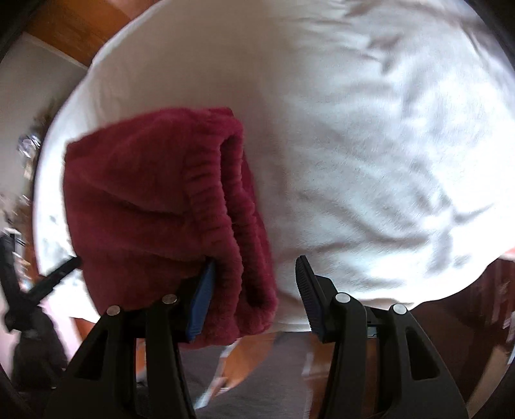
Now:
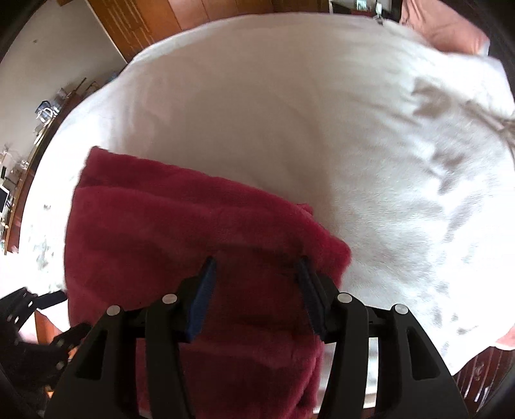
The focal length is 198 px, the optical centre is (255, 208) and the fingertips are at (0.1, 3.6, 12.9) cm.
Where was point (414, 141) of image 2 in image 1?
[344, 36]
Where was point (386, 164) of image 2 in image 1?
[315, 59]
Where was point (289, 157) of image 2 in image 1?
[221, 80]
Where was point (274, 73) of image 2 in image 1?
[205, 23]
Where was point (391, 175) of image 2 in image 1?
[321, 66]
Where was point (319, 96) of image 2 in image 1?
[247, 27]
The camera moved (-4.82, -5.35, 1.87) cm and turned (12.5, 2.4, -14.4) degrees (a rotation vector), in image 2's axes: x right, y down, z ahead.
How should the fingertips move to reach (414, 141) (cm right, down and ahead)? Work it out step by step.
Match in image 1: (344, 36)
Lens distortion: too large to triangulate
Estimated depth ≈ 16.5 cm
Right of the camera ≈ 18.6 cm
Down from the camera ≈ -7.8 cm
From the fingertips = (right, down, depth) - fingertips = (18.6, -7.8, 16.5) - (0.1, 3.6, 12.9) = (18.5, -11.4, 3.6) cm
Is that point where the fingertips would close? no
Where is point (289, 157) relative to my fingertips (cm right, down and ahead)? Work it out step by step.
Match in image 1: (221, 80)
Lens distortion: significant, but it mostly cancels in the depth
Without the rotation = (221, 80) rotated by (-12.5, -2.4, 14.4) degrees = (241, 129)
Parallax in x = 241 - 289 = -48 px
Pixels from centre = 241 - 255 = -14 px
Depth = (focal length × move right - pixels from centre × move ahead) / parallax = (198 × (-4.82) - (-14) × 1.87) / (-48) = (-954.36 - (-26.18)) / (-48) = -928.18 / (-48) = 19.3 cm
Right of the camera ≈ 3.4 cm
Down from the camera ≈ -5.2 cm
From the fingertips = (right, down, depth) - fingertips = (3.4, -5.2, 19.3) - (0.1, 3.6, 12.9) = (3.3, -8.8, 6.4) cm
Is that point where the fingertips would close? no
